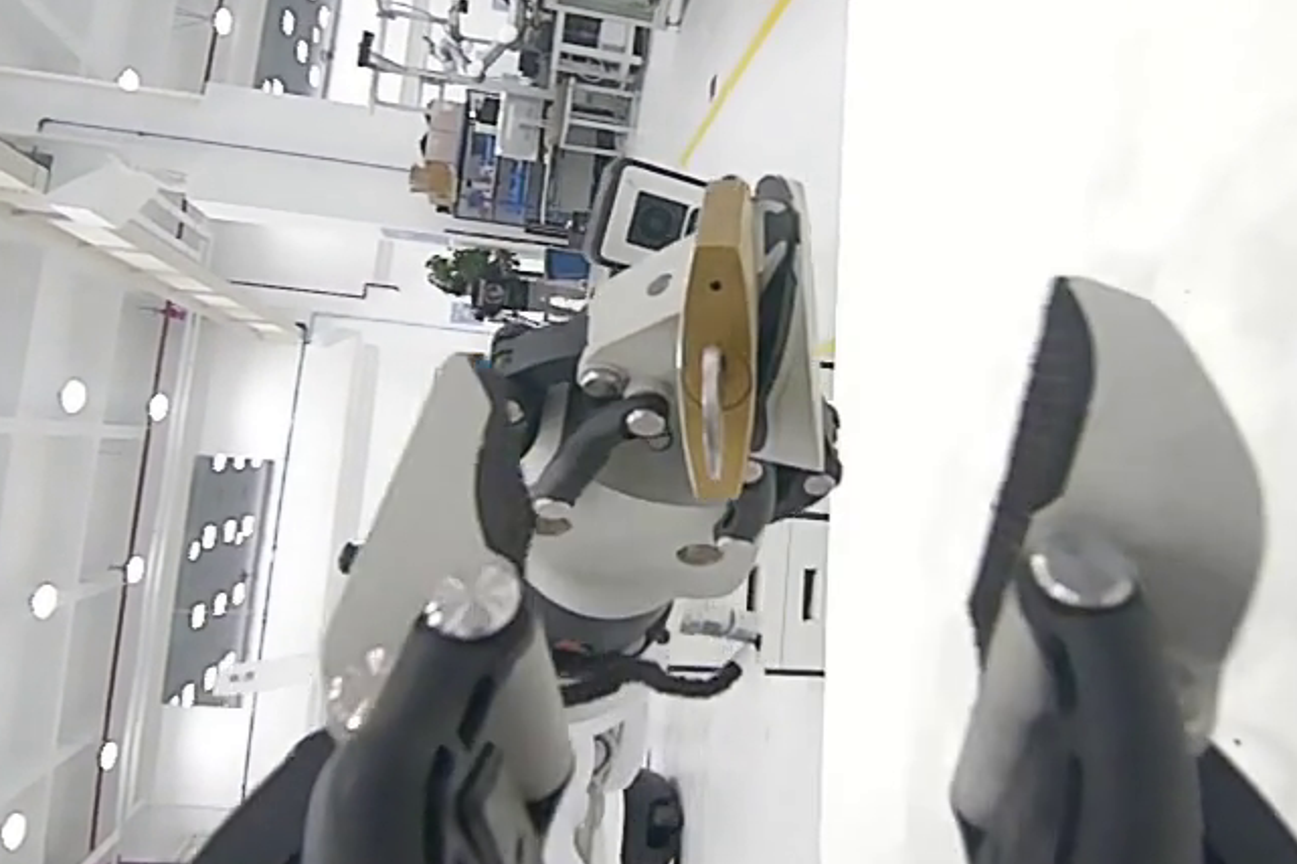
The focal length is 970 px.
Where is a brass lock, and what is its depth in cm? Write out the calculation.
Pixel: (723, 342)
Edges: (717, 183), (717, 500)
Span in the image = 500 - 183 = 317 px
Actual span ≈ 5.7 cm
Distance = focal length · actual span / span in the image = 970 · 5.7 / 317 = 17.4 cm
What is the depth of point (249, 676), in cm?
589.5
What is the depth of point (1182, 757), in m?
0.071
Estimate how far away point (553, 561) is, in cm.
24.3
